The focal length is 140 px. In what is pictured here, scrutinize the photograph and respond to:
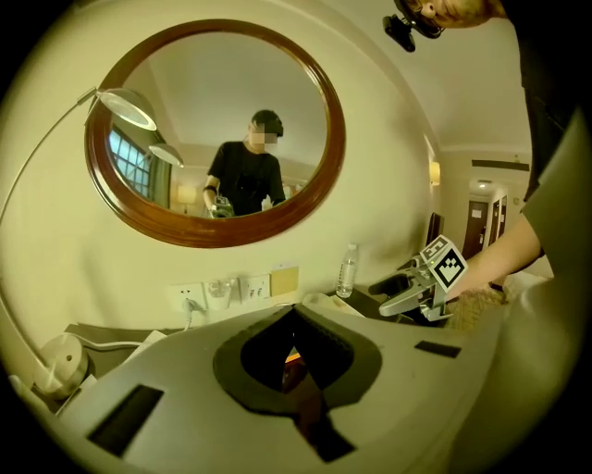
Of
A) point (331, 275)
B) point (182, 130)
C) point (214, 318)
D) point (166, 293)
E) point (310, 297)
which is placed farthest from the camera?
point (331, 275)

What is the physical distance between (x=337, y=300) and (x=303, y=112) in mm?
669

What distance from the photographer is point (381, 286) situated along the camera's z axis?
0.958ft

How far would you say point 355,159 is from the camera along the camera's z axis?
524 millimetres

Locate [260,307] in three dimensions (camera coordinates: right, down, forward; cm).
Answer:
(-10.0, 24.0, 41.9)

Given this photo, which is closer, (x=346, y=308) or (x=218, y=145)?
(x=218, y=145)

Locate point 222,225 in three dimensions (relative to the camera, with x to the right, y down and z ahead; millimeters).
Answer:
(-161, -21, 309)

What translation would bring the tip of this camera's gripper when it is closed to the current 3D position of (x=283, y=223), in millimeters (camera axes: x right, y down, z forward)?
(-29, -83, 272)

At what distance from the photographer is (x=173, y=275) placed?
0.284 m

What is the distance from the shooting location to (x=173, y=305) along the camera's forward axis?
285 millimetres

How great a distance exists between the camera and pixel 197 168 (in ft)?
0.902

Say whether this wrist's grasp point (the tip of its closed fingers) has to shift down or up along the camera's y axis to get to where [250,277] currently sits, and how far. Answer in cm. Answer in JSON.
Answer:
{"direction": "down", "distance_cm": 7.1}

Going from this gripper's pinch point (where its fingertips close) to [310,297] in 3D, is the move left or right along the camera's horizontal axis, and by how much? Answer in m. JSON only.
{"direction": "right", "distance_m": 0.066}

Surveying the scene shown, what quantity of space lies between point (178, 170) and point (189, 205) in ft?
0.293

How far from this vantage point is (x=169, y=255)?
10.86 inches

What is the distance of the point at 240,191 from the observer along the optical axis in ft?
1.073

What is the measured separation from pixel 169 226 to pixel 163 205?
0.051 m

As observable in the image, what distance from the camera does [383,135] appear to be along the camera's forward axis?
2.051ft

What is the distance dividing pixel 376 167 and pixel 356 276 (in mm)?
577

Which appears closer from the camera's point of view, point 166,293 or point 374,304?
point 166,293

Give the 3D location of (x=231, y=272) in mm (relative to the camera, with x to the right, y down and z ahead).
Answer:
(-162, 105, 359)

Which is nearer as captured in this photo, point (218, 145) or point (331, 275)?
point (218, 145)

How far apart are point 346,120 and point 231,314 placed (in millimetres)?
837

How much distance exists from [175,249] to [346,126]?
0.731 metres

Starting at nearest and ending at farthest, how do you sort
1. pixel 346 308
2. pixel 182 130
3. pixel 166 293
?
1. pixel 182 130
2. pixel 166 293
3. pixel 346 308

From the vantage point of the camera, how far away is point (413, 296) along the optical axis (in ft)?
0.630

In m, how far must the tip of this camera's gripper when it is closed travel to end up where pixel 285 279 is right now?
0.352
